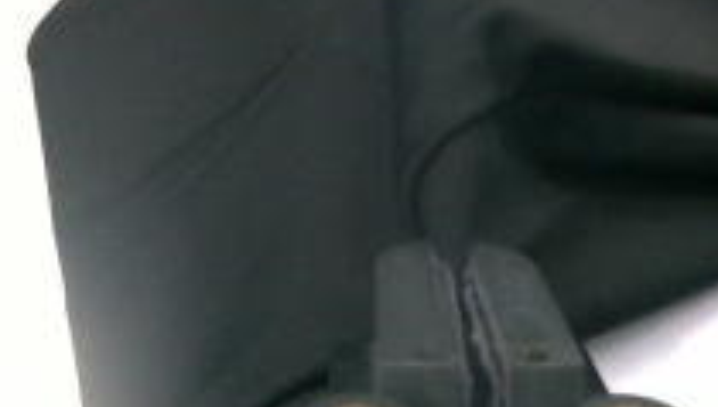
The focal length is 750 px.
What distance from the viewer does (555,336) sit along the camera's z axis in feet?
0.26

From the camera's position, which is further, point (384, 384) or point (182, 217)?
point (182, 217)

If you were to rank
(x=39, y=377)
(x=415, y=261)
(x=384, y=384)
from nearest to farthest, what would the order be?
(x=384, y=384), (x=415, y=261), (x=39, y=377)

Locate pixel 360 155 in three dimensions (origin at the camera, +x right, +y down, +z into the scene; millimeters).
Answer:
(1, -9, 144)

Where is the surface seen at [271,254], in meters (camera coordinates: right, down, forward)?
(-0.015, 0.009, 0.129)

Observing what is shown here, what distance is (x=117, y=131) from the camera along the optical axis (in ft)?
0.52

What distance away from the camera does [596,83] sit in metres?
0.14

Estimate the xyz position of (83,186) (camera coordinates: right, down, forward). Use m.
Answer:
(-0.054, -0.003, 0.150)

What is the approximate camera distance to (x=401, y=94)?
0.15m

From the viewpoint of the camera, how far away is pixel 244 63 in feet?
0.54

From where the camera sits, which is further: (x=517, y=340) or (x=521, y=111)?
(x=521, y=111)

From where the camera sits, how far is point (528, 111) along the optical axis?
0.14 meters

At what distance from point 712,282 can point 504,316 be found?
0.165 ft

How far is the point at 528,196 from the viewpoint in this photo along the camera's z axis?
0.13 metres

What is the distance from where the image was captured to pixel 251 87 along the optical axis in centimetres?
16.2

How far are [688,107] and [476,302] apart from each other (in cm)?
7.5

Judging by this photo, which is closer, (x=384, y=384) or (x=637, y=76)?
(x=384, y=384)

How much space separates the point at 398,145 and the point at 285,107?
2.7 cm

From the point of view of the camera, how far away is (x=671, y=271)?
0.11 metres

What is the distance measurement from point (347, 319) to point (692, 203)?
62 millimetres

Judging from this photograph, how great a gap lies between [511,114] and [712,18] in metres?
0.05

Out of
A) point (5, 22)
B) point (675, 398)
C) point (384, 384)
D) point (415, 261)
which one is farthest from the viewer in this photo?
point (5, 22)

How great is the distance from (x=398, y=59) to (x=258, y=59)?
3.1 centimetres
